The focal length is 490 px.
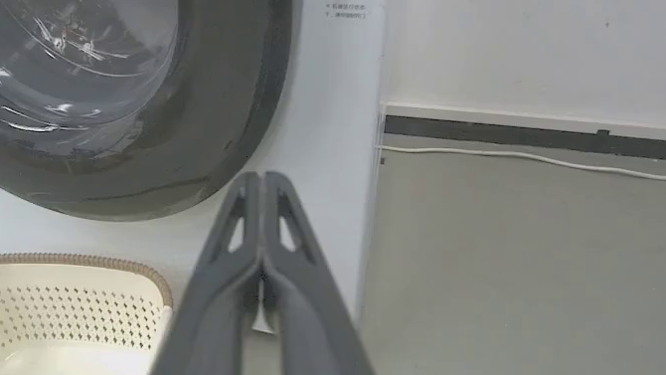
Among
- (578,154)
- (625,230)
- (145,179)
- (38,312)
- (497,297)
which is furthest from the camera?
(578,154)

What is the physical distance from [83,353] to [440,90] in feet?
2.512

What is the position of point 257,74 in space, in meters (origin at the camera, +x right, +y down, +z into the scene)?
(-0.054, -0.081, 0.343)

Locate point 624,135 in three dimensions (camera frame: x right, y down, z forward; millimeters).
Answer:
(521, -95, 964)

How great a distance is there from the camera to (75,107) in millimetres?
485

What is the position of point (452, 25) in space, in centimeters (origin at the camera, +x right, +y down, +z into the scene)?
(20.9, -28.8, 89.4)

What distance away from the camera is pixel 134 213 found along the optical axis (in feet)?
1.549

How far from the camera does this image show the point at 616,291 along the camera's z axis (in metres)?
0.760

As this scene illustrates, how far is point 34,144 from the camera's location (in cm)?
45.7

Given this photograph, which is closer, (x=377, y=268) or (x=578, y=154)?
(x=377, y=268)

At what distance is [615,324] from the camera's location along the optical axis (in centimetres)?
71.5

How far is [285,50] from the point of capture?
33.2 cm

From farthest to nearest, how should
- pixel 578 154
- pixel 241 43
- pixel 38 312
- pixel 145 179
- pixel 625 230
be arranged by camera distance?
1. pixel 578 154
2. pixel 625 230
3. pixel 38 312
4. pixel 145 179
5. pixel 241 43

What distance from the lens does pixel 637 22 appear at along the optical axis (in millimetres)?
852

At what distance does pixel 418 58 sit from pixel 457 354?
53.3 cm

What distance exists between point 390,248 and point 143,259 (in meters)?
0.392

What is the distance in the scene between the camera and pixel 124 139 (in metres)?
0.430

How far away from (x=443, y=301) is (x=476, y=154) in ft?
1.226

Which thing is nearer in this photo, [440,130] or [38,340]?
[38,340]

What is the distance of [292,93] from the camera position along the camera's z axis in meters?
0.406

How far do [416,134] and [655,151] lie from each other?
419 millimetres

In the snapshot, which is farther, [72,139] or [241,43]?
[72,139]

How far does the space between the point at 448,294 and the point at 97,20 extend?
586 millimetres
